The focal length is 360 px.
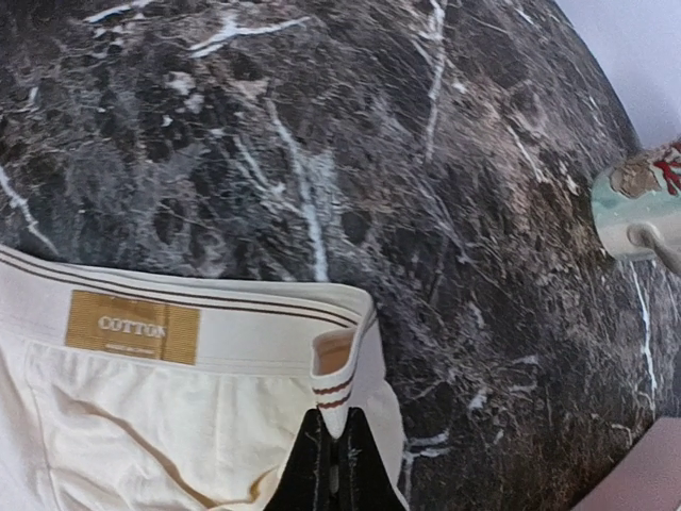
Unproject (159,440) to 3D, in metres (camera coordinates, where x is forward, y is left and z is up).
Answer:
(0.126, 0.071, -0.076)

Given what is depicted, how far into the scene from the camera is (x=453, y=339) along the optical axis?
0.175 meters

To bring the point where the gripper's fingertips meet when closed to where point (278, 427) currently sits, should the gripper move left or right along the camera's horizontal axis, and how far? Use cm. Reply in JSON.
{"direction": "left", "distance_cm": 2.2}

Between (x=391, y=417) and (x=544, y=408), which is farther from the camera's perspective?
(x=544, y=408)

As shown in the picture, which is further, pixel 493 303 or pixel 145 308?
pixel 493 303

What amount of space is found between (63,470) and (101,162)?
13.9cm

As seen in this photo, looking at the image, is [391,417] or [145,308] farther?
[391,417]

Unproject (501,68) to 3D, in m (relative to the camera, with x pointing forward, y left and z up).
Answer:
(0.214, -0.120, 0.131)

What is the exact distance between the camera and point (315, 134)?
168 mm

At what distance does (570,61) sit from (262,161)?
0.295 metres

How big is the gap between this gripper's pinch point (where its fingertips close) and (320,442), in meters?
0.015

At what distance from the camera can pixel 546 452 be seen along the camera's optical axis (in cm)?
18.6

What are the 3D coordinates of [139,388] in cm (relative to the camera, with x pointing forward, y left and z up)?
(12.7, 7.7, -5.4)

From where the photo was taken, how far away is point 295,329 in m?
0.150

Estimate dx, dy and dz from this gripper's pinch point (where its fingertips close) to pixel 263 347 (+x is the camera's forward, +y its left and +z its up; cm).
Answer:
(5.1, 2.8, 1.4)

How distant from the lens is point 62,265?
128 mm

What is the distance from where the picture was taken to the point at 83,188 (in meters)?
0.135

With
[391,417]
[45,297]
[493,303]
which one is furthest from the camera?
[493,303]

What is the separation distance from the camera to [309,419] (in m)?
0.090

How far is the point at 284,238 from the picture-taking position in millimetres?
158

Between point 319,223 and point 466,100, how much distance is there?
0.124 metres

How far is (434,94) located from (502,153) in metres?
0.056

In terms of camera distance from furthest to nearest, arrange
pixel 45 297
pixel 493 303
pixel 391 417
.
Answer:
1. pixel 493 303
2. pixel 391 417
3. pixel 45 297

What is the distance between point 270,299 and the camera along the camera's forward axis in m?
0.151

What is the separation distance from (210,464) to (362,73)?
20.4 cm

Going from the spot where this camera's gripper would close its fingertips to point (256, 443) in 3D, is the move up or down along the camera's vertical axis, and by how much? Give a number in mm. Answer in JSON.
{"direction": "down", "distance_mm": 26}

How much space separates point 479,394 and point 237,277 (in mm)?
138
